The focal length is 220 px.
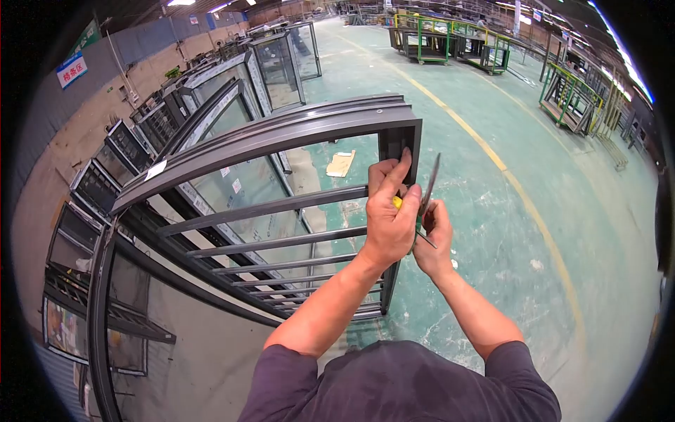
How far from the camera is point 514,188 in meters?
1.687

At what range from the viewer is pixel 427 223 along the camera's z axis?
39.4 centimetres

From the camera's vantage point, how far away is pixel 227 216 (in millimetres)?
390

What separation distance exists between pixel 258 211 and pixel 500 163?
2471mm

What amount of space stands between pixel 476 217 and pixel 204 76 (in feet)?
7.774

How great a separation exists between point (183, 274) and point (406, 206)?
668 mm

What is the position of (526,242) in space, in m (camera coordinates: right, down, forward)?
(1.647, 0.188, 1.393)

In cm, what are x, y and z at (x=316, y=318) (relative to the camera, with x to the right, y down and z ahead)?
(-3.8, 14.9, 30.7)

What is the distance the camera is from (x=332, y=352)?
48.41 inches

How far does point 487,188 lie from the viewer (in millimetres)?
1765

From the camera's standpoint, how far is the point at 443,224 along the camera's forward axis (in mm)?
336

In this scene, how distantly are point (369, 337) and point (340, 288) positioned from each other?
3.856 ft

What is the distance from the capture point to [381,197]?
0.911 ft

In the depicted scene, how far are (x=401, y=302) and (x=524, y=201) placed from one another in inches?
63.81

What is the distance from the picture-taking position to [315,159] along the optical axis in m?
2.243

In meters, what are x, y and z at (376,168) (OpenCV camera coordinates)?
(0.052, -0.079, 0.314)

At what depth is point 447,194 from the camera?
5.898 ft

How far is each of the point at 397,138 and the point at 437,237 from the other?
17.4 cm
